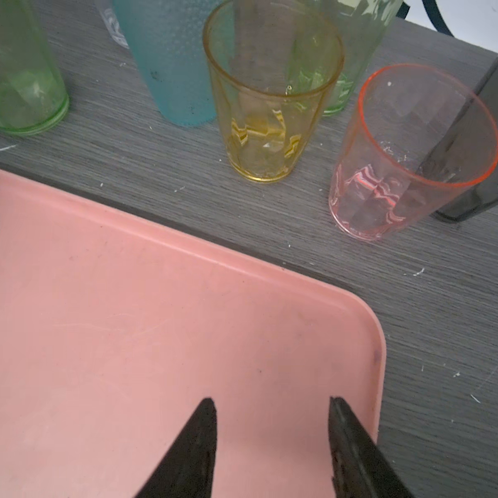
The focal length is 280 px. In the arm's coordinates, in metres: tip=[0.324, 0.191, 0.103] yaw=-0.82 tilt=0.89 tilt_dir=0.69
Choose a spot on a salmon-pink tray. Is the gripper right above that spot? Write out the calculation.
Salmon-pink tray: at (74, 320)
Spot straight below the gripper: (262, 398)
Offset right in the picture ≈ -0.121 m
Offset up in the picture ≈ 0.043 m
Picture right, in the arm's axes = (cos(yaw), sin(yaw)) = (cos(-0.82), sin(-0.82)) = (0.682, -0.731)
Picture up, in the arm's axes = (-sin(yaw), cos(yaw)) = (0.731, 0.682)
Move = offset right · picture right + offset up · picture up = -0.121 · (0.682, -0.731) + 0.043 · (0.731, 0.682) = (-0.051, 0.118) m
Target = tip + move = (0.324, 0.191) + (-0.051, 0.118) = (0.273, 0.309) m
Length of the move = √((-0.051)² + 0.118²) = 0.129 m
Lined up (within 0.02 m)? 0.129 ≥ 0.02, so no
